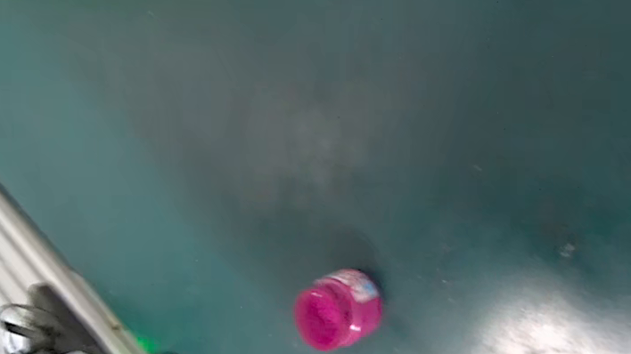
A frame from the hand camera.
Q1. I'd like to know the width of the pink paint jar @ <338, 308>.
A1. It's about 4.3 cm across.

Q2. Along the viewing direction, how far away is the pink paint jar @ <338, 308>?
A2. 29.0 cm.

